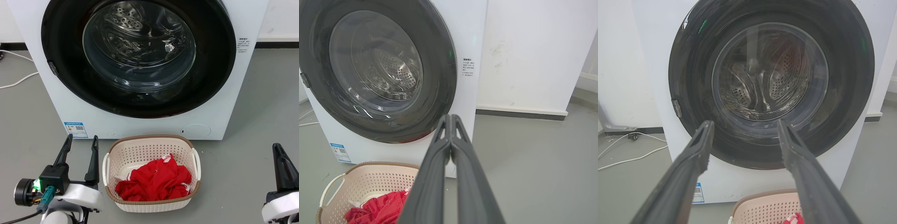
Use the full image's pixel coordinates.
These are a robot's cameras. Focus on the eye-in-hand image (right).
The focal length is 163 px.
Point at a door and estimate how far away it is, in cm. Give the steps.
Location: (690, 86)
Edge pixels: (669, 85), (871, 85)
Span in pixels = 871 - 669 = 202 px
Physical span ≈ 48.3 cm
Depth = focal length × physical span / span in pixels = 163 × 48.3 / 202 = 39.0 cm
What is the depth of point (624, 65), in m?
0.927
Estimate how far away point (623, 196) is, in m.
0.690
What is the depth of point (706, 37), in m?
0.348
